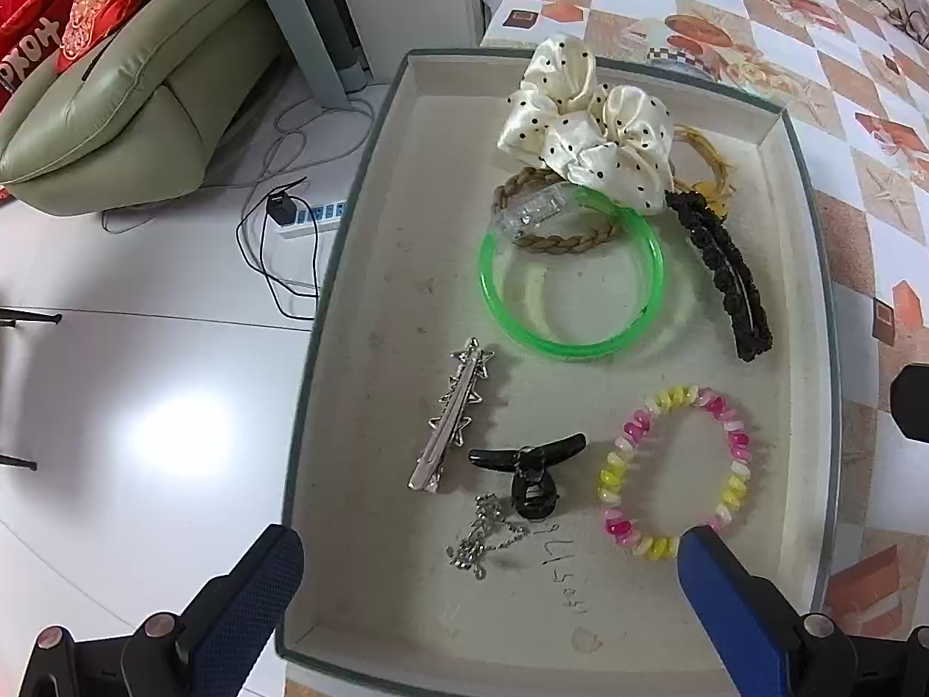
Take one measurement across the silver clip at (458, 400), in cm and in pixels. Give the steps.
True size ≈ 6.2 cm
Edge pixels: (427, 491), (478, 342)
Size in the image = √((478 − 427)² + (491 − 342)²) = 157 px
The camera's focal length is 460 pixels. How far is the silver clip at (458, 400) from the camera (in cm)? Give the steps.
Distance = focal length × true size ÷ size in the image = 460 × 6.2 ÷ 157 = 18.2 cm
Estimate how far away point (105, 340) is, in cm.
83.0
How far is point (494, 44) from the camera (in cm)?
22.6
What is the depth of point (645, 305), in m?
0.185
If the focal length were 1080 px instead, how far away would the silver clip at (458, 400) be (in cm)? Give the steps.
Distance = focal length × true size ÷ size in the image = 1080 × 6.2 ÷ 157 = 42.6 cm
